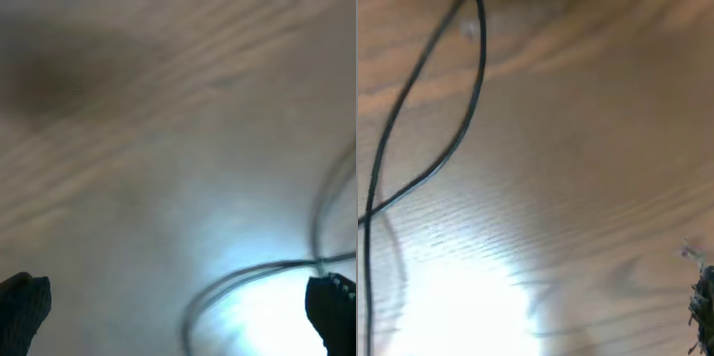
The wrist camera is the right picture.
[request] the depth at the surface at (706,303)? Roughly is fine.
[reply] approximately 87 millimetres
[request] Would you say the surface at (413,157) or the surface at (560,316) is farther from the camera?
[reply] the surface at (560,316)
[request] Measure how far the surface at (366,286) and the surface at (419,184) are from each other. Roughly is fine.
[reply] approximately 97 millimetres
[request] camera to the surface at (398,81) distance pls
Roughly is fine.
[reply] approximately 262 millimetres
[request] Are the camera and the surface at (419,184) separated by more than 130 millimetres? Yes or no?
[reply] yes
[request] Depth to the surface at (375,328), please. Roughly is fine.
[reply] approximately 291 millimetres
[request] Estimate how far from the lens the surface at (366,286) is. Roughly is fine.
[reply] approximately 283 millimetres
